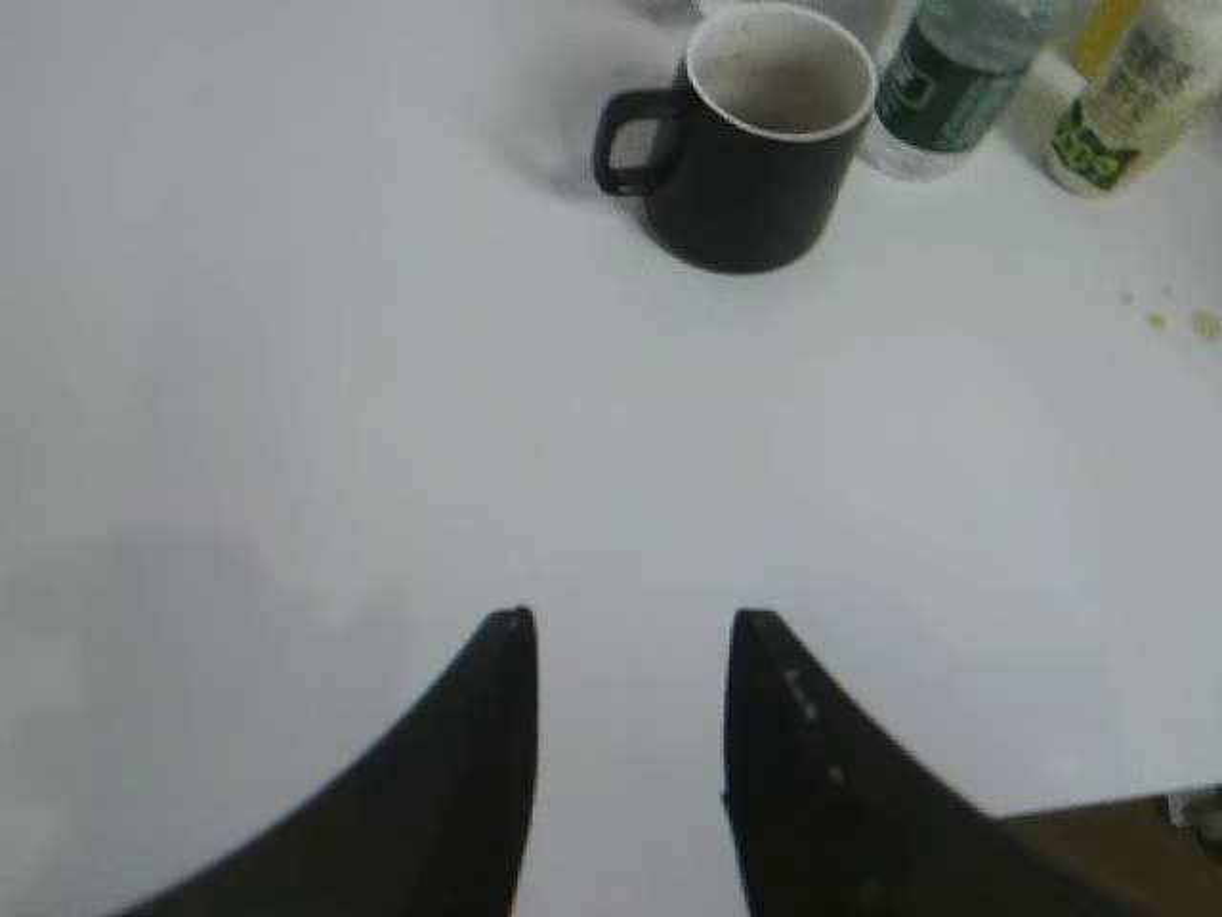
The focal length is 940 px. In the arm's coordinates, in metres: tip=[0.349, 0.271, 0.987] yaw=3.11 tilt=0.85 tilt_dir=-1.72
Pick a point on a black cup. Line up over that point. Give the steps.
Black cup: at (795, 81)
Where the gripper would land: (535, 835)
Gap right in the image: about 0.102 m
Gap up in the image: about 0.314 m
Image right, in the arm's axes = (cos(yaw), sin(yaw)) = (cos(3.11), sin(3.11)) = (-1.000, 0.032)
Image up, in the arm's axes = (-sin(yaw), cos(yaw)) = (-0.032, -1.000)
Move = gap right * image right + gap up * image up = 0.102 * (-1.000, 0.032) + 0.314 * (-0.032, -1.000) = (-0.112, -0.311) m
Goal = tip + move = (0.349, 0.271) + (-0.112, -0.311) = (0.237, -0.040) m
Distance to move = sqrt((-0.112)^2 + (-0.311)^2) = 0.331 m
Lined up before moving (within 0.02 m)? 0.331 >= 0.02, so no
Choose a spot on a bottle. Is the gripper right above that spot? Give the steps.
Bottle: at (965, 56)
Where the gripper would land: (535, 835)
Gap right in the image: about 0.169 m
Gap up in the image: about 0.311 m
Image right, in the arm's axes = (cos(yaw), sin(yaw)) = (cos(3.11), sin(3.11)) = (-1.000, 0.032)
Image up, in the arm's axes = (-sin(yaw), cos(yaw)) = (-0.032, -1.000)
Move = gap right * image right + gap up * image up = 0.169 * (-1.000, 0.032) + 0.311 * (-0.032, -1.000) = (-0.179, -0.306) m
Goal = tip + move = (0.349, 0.271) + (-0.179, -0.306) = (0.170, -0.035) m
Distance to move = sqrt((-0.179)^2 + (-0.306)^2) = 0.355 m
Lined up (within 0.02 m)? 0.355 >= 0.02, so no
